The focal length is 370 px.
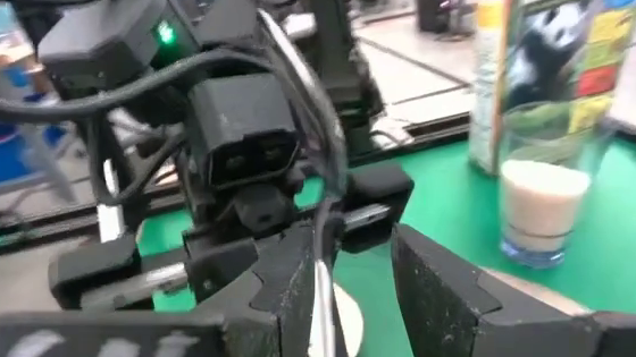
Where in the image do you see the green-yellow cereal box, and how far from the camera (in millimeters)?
(552,50), 421 millimeters

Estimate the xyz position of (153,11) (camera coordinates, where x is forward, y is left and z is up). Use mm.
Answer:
(177, 80, 81)

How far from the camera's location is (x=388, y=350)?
303 millimetres

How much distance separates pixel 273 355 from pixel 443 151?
58.5cm

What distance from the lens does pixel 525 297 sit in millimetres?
64

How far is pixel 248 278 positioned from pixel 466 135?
608 millimetres

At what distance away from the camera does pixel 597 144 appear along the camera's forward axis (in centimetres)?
28.9

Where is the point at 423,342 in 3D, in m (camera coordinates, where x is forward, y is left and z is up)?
(0.086, -0.025, -0.039)

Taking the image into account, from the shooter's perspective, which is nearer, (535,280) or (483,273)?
(483,273)

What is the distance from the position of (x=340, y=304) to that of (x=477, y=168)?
1.074ft

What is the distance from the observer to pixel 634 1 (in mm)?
401

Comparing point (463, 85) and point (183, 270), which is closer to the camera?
point (183, 270)

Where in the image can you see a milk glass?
(542,209)

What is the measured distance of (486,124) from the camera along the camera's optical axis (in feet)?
1.552

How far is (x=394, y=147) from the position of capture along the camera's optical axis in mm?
597

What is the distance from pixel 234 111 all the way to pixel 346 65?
37.0 centimetres

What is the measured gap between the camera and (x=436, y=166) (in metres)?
0.561

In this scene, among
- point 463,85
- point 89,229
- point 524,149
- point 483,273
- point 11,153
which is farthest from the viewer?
point 463,85

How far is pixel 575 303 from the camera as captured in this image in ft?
1.066
